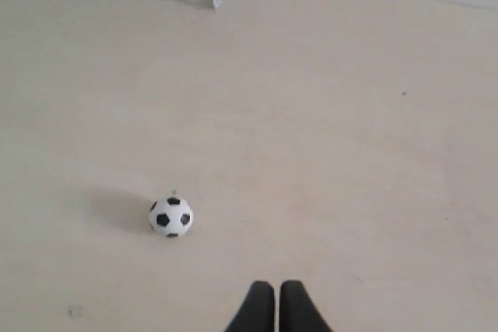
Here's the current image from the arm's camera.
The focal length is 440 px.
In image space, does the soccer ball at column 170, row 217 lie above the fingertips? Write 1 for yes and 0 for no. 1
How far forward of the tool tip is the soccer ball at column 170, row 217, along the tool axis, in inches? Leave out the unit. 8.7
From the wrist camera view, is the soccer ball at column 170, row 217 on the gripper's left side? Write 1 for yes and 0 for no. 1
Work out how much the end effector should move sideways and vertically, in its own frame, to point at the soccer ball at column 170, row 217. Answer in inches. 3.4 to the left and 2.7 down
